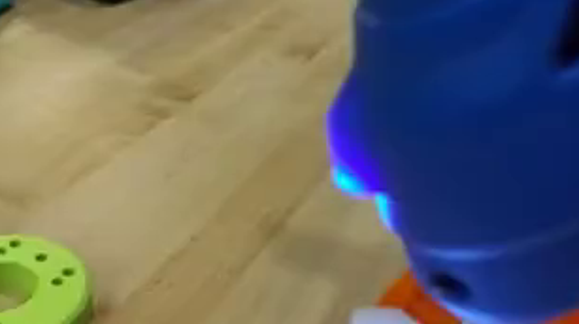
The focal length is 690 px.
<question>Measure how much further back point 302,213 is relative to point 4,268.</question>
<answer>10.3 cm</answer>
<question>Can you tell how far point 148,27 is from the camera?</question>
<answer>69.9 cm</answer>
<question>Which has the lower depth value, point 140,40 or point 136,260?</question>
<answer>point 136,260</answer>
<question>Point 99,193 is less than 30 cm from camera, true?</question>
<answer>no</answer>
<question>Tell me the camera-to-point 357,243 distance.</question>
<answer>45.1 cm</answer>
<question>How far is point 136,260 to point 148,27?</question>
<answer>34.8 cm</answer>
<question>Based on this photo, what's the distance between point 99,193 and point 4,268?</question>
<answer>10.4 cm</answer>
